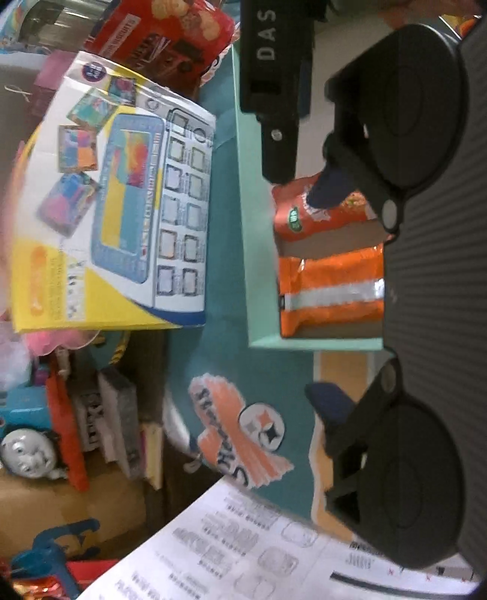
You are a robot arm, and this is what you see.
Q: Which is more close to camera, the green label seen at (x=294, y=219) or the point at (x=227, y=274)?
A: Looks like the green label seen at (x=294, y=219).
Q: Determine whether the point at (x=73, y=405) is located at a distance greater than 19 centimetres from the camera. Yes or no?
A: Yes.
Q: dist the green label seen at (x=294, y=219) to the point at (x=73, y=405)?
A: Just about 51.0 centimetres.
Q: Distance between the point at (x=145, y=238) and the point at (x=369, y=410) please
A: Roughly 27.3 centimetres.
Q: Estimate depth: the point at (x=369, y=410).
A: 6.6 centimetres from the camera.
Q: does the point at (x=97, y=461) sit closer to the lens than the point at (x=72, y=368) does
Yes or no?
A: Yes.
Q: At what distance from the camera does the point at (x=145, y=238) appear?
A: Its depth is about 28.3 centimetres.
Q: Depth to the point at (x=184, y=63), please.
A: 34.5 centimetres from the camera.
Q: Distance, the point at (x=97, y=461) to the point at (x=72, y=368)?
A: Somewhere around 21.7 centimetres.
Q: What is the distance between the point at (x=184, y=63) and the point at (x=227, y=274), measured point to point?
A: It comes to 38.1 centimetres.
